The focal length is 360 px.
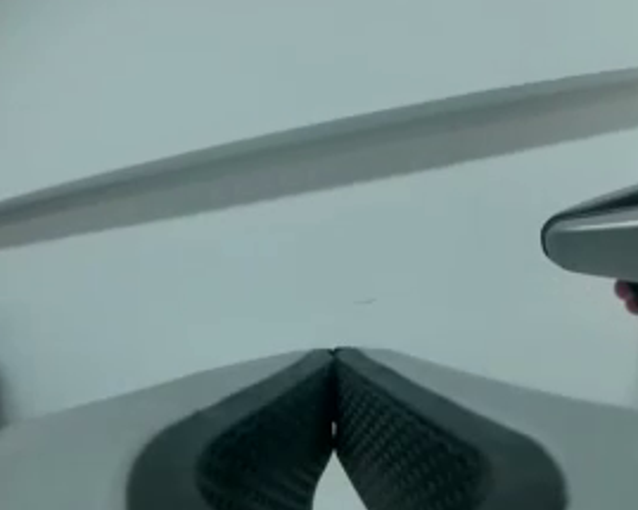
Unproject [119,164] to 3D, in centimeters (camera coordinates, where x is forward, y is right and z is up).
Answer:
(100.6, -62.3, 26.0)

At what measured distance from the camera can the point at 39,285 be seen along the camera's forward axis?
1283 mm

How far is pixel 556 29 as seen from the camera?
773mm

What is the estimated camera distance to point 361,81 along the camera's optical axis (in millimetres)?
874

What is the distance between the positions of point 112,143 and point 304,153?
617 mm

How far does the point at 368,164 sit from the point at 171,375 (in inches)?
38.01

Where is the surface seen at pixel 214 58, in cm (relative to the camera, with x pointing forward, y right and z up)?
(93.5, -32.0, 57.6)

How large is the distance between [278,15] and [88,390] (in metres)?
1.51

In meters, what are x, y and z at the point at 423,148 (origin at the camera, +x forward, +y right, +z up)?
(1.013, 0.316, 0.316)

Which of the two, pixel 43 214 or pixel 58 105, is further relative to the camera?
pixel 43 214

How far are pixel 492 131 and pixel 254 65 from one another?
2.445ft

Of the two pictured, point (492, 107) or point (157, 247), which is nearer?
point (492, 107)

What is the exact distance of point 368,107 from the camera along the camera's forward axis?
2.874ft

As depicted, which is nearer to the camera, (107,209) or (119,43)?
(119,43)

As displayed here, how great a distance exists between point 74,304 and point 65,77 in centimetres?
85.1

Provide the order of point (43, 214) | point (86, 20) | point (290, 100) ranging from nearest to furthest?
point (290, 100) < point (86, 20) < point (43, 214)

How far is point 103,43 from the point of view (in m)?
0.99

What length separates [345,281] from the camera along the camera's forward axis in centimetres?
107.7

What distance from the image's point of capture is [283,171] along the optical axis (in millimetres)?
1087

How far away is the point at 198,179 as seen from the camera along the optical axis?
1.14 meters

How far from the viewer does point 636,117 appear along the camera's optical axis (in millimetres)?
888

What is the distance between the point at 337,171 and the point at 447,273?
44.8 centimetres

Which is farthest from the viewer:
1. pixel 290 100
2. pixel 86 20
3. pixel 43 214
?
pixel 43 214
